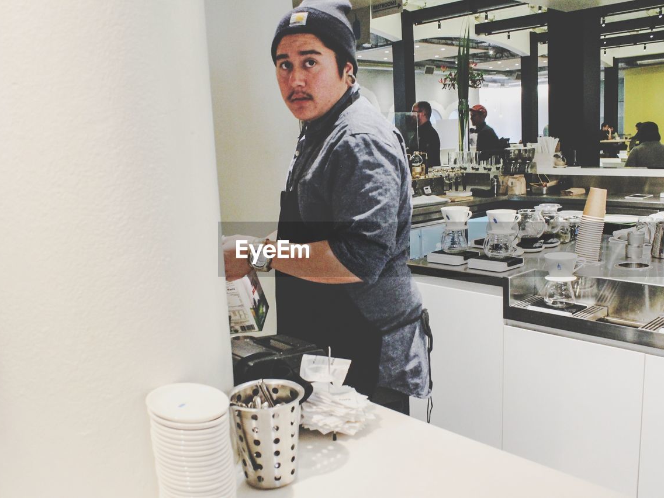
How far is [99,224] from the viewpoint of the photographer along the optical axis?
35.3 inches

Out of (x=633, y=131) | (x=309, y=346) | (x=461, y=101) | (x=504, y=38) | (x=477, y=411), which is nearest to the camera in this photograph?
(x=309, y=346)

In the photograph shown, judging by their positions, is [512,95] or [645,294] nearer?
[645,294]

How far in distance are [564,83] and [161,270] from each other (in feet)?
20.9

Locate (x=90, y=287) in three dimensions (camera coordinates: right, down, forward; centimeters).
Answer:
(-38, 6, 91)

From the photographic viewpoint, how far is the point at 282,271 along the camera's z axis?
6.82ft

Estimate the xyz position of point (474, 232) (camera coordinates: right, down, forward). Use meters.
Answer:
(1.08, -0.13, 4.42)

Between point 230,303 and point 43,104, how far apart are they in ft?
3.66

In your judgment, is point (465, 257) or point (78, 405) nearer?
point (78, 405)

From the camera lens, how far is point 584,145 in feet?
20.6

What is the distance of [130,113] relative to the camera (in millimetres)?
893

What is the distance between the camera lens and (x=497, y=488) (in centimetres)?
107

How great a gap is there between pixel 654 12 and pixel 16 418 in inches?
479

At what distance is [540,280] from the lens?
8.72 ft

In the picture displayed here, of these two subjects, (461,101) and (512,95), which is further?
(512,95)

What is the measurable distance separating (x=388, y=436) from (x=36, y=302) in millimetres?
759

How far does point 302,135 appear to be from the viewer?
6.75 feet

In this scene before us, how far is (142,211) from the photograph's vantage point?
3.02 feet

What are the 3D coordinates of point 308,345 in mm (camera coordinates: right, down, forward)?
(-58, 241, 1459)

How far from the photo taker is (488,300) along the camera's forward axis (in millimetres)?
2608

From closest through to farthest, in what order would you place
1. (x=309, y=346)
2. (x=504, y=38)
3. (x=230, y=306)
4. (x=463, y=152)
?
(x=309, y=346), (x=230, y=306), (x=463, y=152), (x=504, y=38)

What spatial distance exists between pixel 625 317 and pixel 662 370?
48 centimetres

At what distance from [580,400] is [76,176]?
6.96 feet
